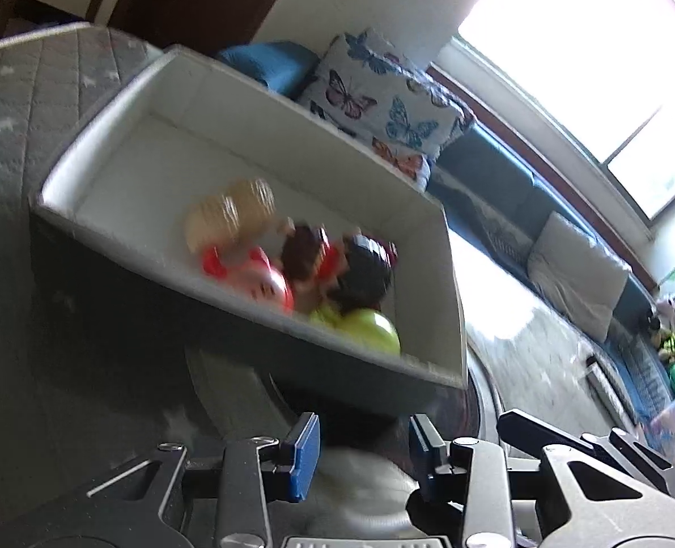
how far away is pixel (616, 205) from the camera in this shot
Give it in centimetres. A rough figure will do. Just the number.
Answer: 252
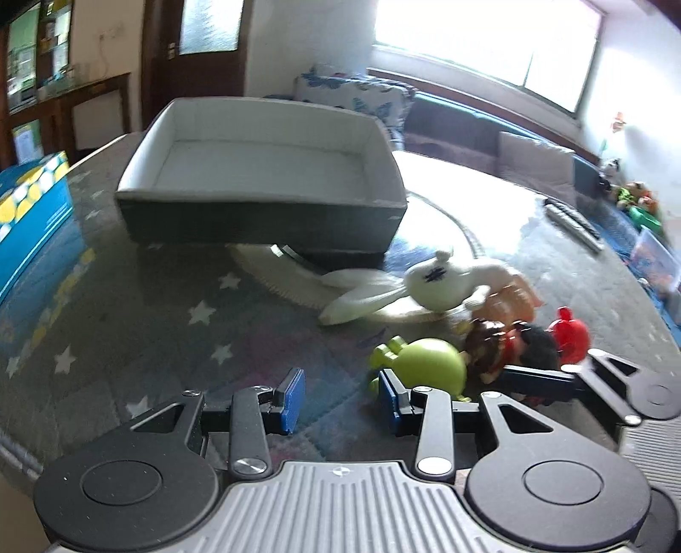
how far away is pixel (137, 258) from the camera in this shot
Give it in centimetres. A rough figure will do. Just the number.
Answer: 27
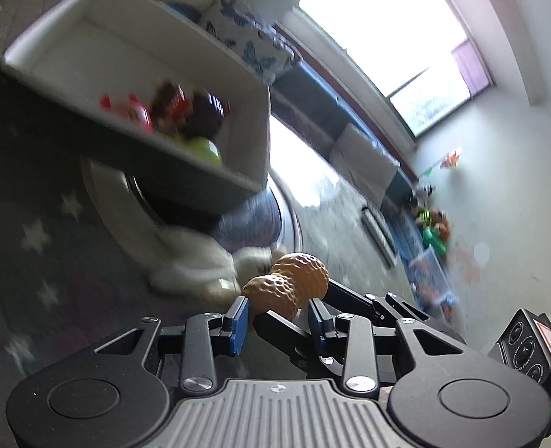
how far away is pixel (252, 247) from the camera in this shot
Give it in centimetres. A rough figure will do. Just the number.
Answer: 33
